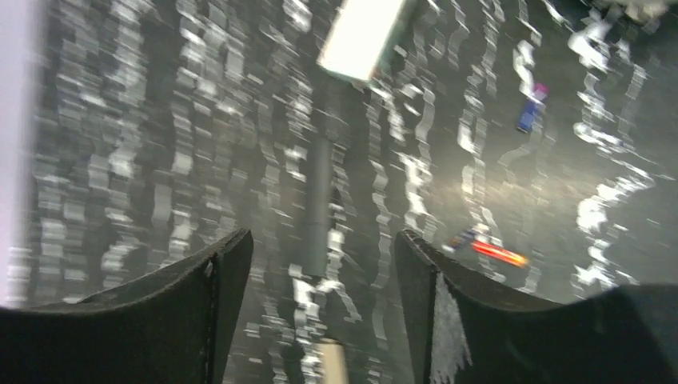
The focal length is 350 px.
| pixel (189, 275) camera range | 9.1cm |
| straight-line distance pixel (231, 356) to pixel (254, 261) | 12.0cm |
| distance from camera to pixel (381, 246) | 36.3cm |
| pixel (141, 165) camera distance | 51.1cm |
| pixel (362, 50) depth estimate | 35.7cm |
